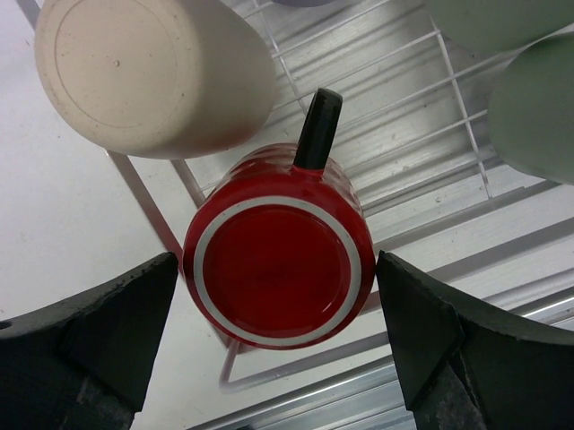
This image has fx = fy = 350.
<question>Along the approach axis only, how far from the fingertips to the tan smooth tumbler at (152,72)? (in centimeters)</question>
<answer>~2.0 cm</answer>
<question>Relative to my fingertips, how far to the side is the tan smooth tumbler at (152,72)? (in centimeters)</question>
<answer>left 3.3 cm</answer>
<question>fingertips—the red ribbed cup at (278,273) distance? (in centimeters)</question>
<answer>~0.8 cm</answer>
